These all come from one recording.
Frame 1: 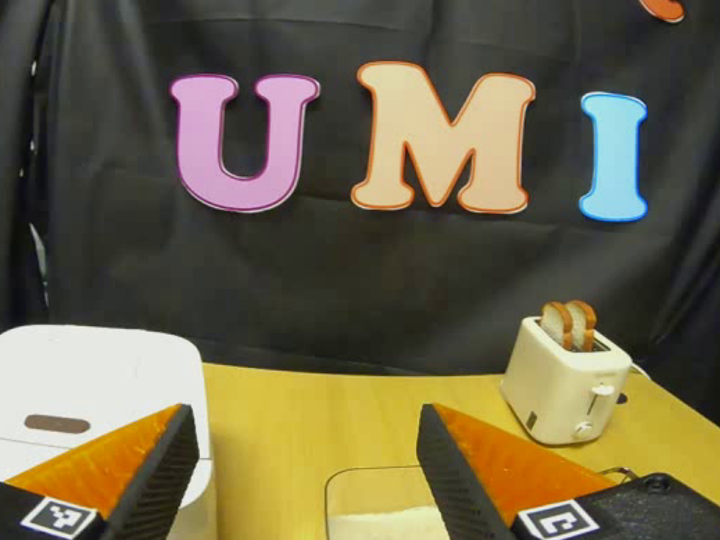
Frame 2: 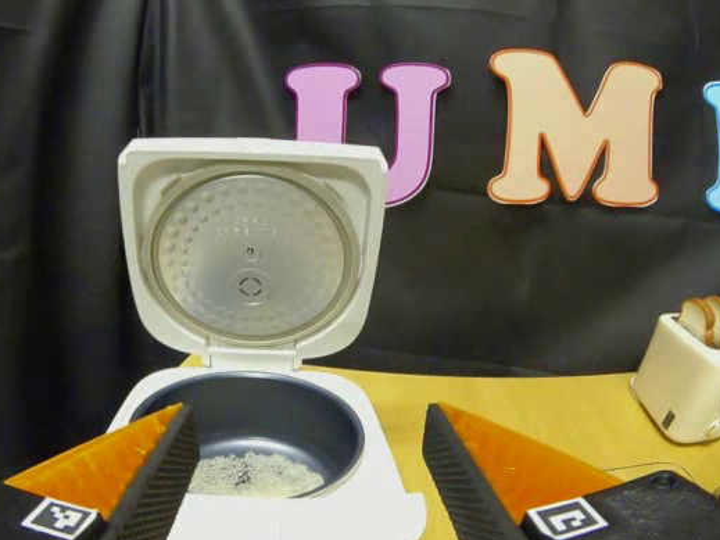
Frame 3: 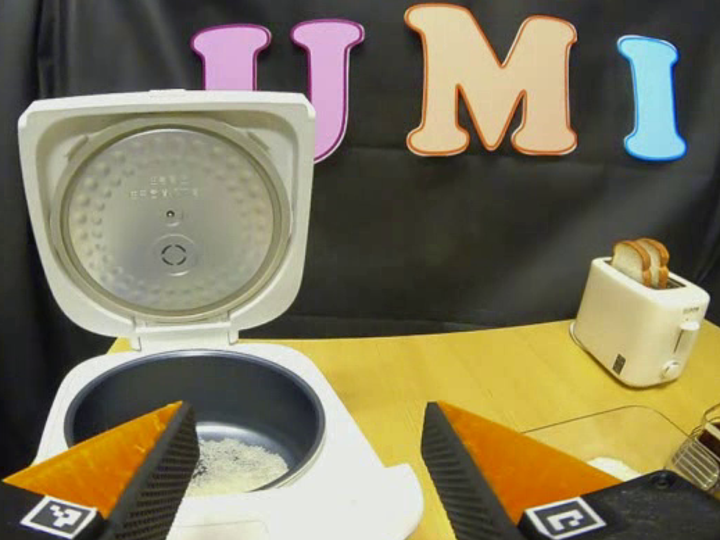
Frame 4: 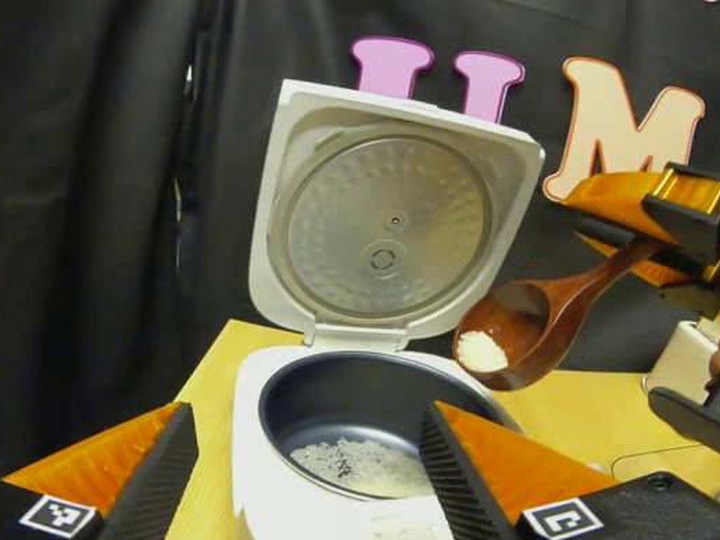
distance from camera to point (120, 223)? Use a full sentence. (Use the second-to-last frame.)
Measured from the camera, point (120, 223) is 308 mm away.
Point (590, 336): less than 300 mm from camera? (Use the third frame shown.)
No.
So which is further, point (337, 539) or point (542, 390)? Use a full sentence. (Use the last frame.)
For point (337, 539) versus point (542, 390), the deeper object is point (542, 390).
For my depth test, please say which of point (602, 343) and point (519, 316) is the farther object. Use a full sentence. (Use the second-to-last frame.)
Given point (602, 343) and point (519, 316), the farther one from the lens is point (519, 316).
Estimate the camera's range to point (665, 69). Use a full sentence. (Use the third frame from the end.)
The depth of point (665, 69) is 574 mm.
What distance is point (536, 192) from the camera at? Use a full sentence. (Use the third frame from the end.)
The distance between the lens and point (536, 192) is 700 mm.
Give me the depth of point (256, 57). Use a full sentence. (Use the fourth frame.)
By my estimate, point (256, 57) is 663 mm from the camera.
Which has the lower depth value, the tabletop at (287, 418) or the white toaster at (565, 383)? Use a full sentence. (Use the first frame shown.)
Of the tabletop at (287, 418) and the white toaster at (565, 383), the shallower in depth is the white toaster.
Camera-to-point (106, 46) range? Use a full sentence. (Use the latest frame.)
The distance from the camera to point (106, 46) comes out to 440 mm.
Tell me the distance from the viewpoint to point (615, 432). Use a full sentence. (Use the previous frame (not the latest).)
The range from the camera to point (615, 432) is 455 mm.
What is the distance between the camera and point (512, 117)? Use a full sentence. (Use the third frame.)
From the lens, point (512, 117) is about 690 mm away.
